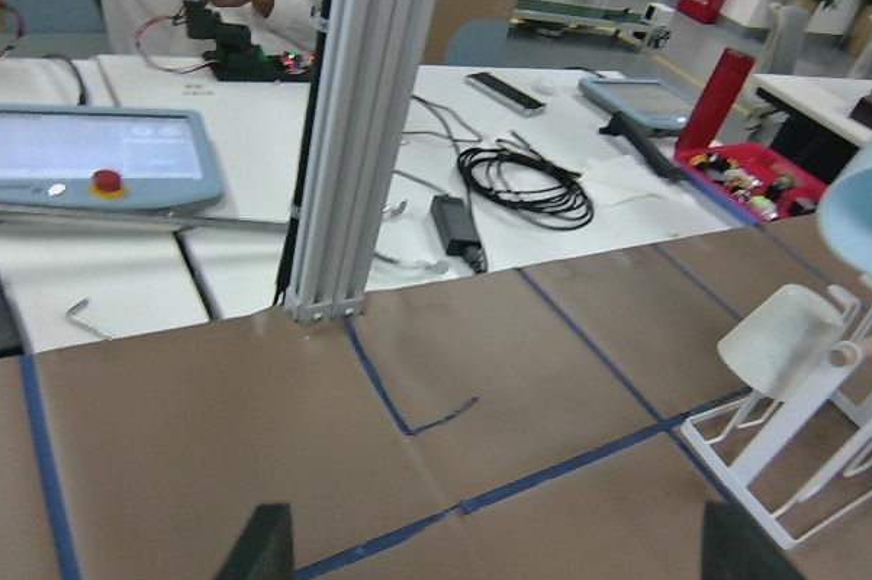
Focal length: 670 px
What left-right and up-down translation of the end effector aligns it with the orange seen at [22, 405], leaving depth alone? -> I can't answer that: there isn't an orange in the photo.
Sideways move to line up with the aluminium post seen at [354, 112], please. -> Left by 84 millimeters
